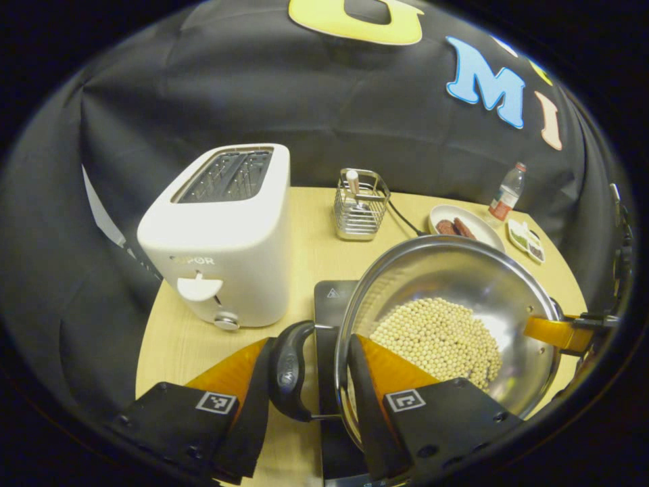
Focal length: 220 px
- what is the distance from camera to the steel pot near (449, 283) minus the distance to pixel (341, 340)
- 0.105 meters
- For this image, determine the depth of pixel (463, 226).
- 0.429 meters
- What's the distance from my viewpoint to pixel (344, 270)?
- 0.351 meters
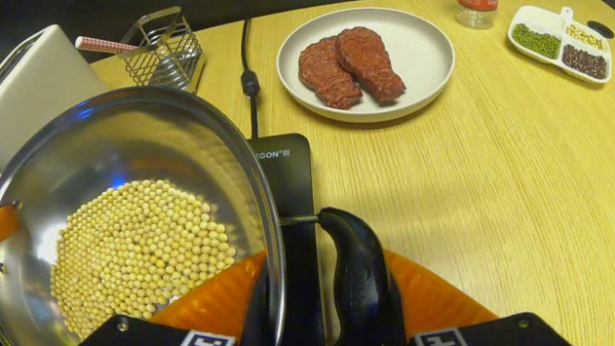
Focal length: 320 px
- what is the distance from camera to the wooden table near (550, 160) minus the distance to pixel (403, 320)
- 0.150 meters
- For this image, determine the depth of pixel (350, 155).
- 0.297 meters
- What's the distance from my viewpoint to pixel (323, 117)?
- 0.328 meters
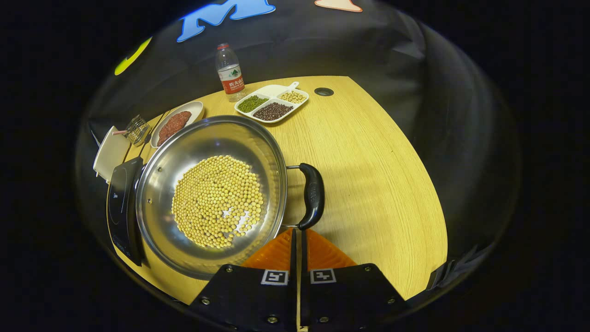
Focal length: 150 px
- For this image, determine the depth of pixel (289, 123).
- 0.289 meters
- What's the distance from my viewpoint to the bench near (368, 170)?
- 0.216 meters
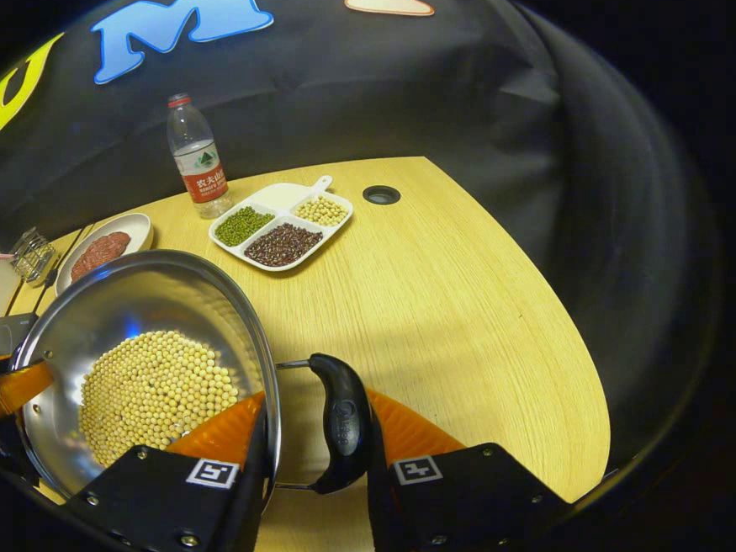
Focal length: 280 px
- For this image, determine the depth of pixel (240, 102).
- 0.324 meters
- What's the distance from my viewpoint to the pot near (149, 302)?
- 0.181 meters
